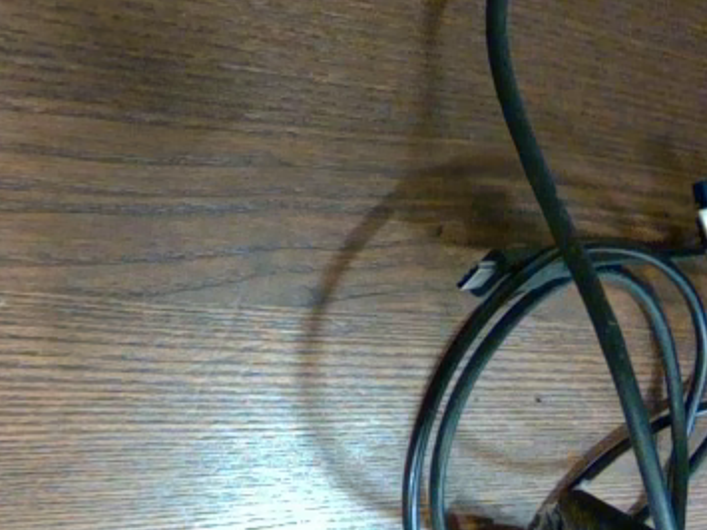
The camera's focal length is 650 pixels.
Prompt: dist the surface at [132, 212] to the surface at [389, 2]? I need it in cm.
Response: Approximately 6.8 cm.

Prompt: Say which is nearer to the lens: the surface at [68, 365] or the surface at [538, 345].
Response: The surface at [68, 365].

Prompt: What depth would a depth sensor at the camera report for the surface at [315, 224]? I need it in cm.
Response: Approximately 14.2 cm.

